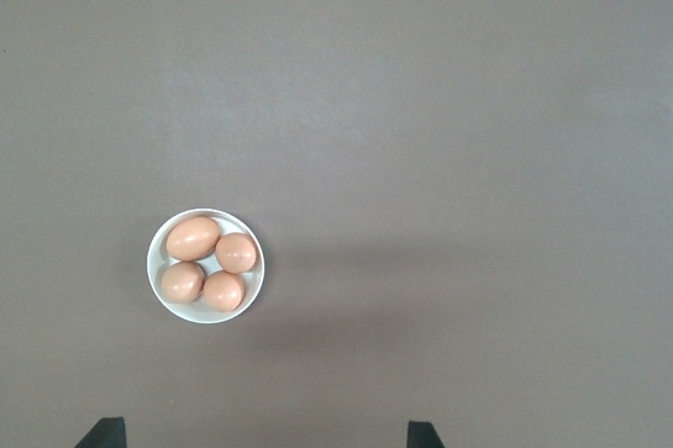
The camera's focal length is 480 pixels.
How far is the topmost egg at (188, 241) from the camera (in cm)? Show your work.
Real span ≈ 5.7 cm
Opposite edges: (168, 251), (218, 227)
Span in the image = √((218 - 168)² + (251 - 227)²) = 55 px
Distance = focal length × real span / span in the image = 480 × 5.7 / 55 = 49.7 cm
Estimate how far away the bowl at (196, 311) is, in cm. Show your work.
Real span ≈ 12.1 cm
Opposite edges: (147, 265), (263, 265)
Span in the image = 263 - 147 = 116 px
Distance = focal length × real span / span in the image = 480 × 12.1 / 116 = 50.1 cm
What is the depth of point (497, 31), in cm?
49.5
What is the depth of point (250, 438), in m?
0.57
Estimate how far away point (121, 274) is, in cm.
53.2
